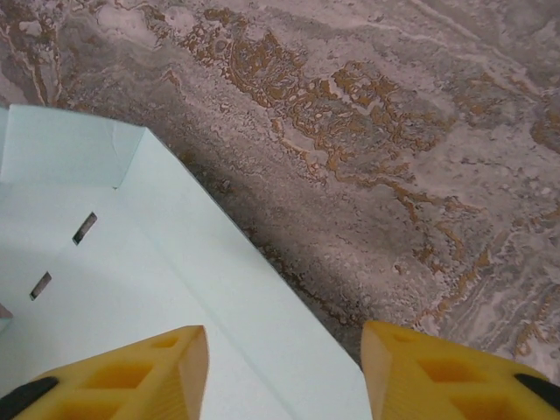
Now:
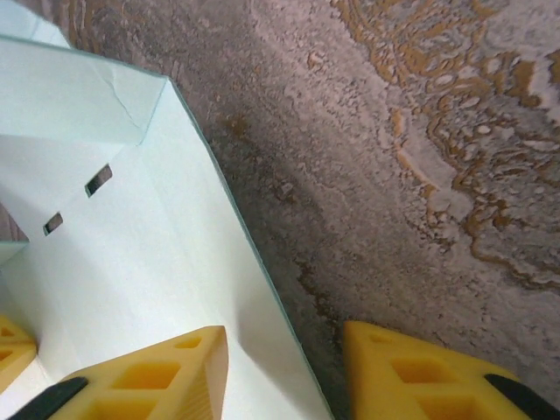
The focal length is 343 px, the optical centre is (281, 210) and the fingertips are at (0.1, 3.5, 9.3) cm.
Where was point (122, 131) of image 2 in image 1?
[108, 175]
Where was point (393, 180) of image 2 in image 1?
[285, 156]
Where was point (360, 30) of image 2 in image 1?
[244, 86]
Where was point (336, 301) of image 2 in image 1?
[275, 243]
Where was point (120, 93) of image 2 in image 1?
[115, 142]
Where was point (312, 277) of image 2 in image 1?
[257, 234]
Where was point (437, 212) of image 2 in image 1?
[312, 164]
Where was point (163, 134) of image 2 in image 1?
[142, 170]
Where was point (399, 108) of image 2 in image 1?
[275, 118]
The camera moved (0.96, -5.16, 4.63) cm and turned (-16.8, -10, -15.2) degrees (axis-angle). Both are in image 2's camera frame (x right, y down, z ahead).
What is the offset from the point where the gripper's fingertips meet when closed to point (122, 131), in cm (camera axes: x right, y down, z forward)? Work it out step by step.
In image 1: (108, 175)
Lens distortion: small
With the camera's turn undone = (108, 175) rotated by (16.8, 10, 15.2) degrees = (194, 35)
Parallax in y = 35 - 131 = -96 px
Pixels from centre = 35 - 210 = -175 px
Depth = (focal length * move down - pixels from centre * move ahead) / parallax = (343 * (-5.16) - (-175) * 4.63) / (-96) = (-1769.88 - (-810.25)) / (-96) = -959.63 / (-96) = 10.0 cm
Right of the camera = (x - centre x) * depth / focal length = (122 - 281) * 10.0 / 343 = -4.6 cm
Down from the camera = (y - centre y) * depth / focal length = (131 - 210) * 10.0 / 343 = -2.3 cm
Offset = (right, down, depth) - fingertips = (-4.6, -2.3, 10.0) - (0.1, 3.5, 9.3) = (-4.7, -5.8, 0.7) cm
Is that point where the fingertips would close? no
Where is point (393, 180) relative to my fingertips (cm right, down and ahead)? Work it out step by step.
In image 1: (285, 156)
Lens distortion: small
With the camera's turn undone = (285, 156) rotated by (16.8, 10, 15.2) degrees = (379, 55)
Parallax in y = 55 - 180 = -125 px
Pixels from centre = 55 - 210 = -155 px
Depth = (focal length * move down - pixels from centre * move ahead) / parallax = (343 * (-5.16) - (-155) * 4.63) / (-125) = (-1769.88 - (-717.65)) / (-125) = -1052.23 / (-125) = 8.4 cm
Right of the camera = (x - centre x) * depth / focal length = (393 - 281) * 8.4 / 343 = 2.7 cm
Down from the camera = (y - centre y) * depth / focal length = (180 - 210) * 8.4 / 343 = -0.7 cm
Offset = (right, down, depth) - fingertips = (2.7, -0.7, 8.4) - (0.1, 3.5, 9.3) = (2.6, -4.2, -0.9) cm
Is that point where the fingertips would close? no
